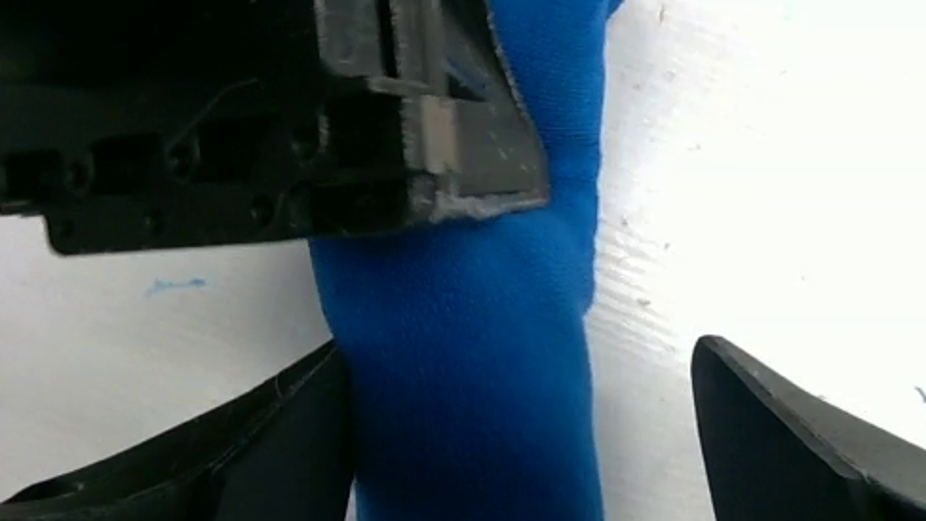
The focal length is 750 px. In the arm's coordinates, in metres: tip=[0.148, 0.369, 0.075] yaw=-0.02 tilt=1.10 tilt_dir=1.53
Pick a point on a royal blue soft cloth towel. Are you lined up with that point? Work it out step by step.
Royal blue soft cloth towel: pixel (453, 320)
Spot straight below the gripper: (531, 356)
Error right in the image ≈ -0.014 m
Error up in the image ≈ 0.005 m
Image right, in the arm's axes = (cos(yaw), sin(yaw)) = (cos(-0.02), sin(-0.02)) = (1.000, -0.020)
Image up, in the arm's axes = (-sin(yaw), cos(yaw)) = (0.020, 1.000)
Move = error right × image right + error up × image up = -0.014 × (1.000, -0.020) + 0.005 × (0.020, 1.000) = (-0.014, 0.005) m
Target = tip + move = (0.148, 0.369) + (-0.014, 0.005) = (0.134, 0.374) m
Distance to move = √((-0.014)² + 0.005²) = 0.015 m
Lined up (within 0.02 m)? 0.015 < 0.02, so yes
